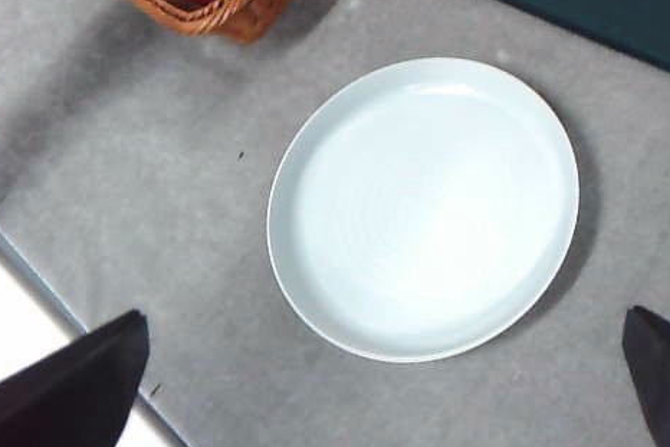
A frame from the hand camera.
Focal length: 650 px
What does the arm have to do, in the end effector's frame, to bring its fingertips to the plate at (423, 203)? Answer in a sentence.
The fingertips will meet the plate at (423, 203) after a gripper-frame move of 0.022 metres to the right, 0.083 metres down and 0.247 metres forward.
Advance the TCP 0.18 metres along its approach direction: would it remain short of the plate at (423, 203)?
yes
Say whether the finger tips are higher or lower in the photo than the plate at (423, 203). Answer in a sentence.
In the photo, the finger tips appear lower than the plate at (423, 203).
